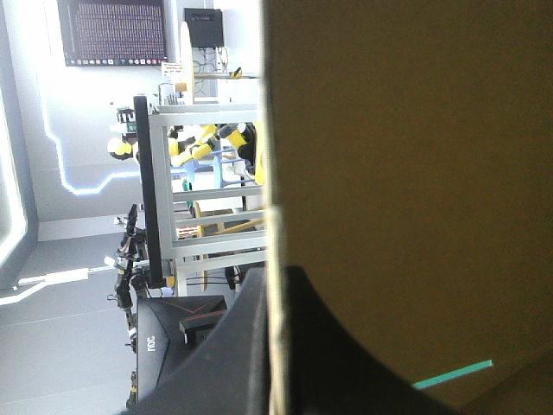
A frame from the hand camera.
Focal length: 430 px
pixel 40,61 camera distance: 14.2 ft
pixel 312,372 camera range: 0.2 ft
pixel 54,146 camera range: 14.8 ft
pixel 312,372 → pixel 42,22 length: 16.7 ft
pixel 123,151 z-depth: 11.6 ft
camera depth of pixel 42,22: 14.1 ft
